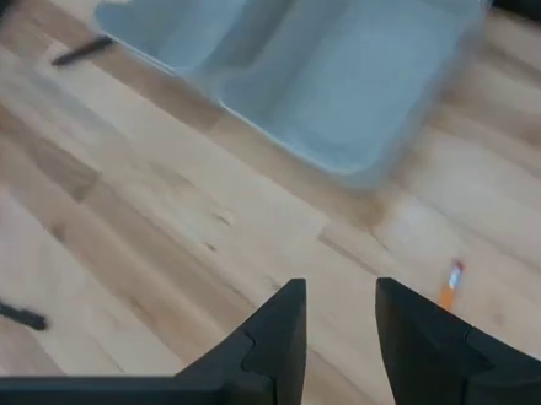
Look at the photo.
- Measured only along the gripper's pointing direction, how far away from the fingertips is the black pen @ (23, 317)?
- Approx. 244 mm.
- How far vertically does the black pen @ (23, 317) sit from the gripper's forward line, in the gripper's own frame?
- Down 173 mm.
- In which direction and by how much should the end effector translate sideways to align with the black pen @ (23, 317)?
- Left 291 mm.
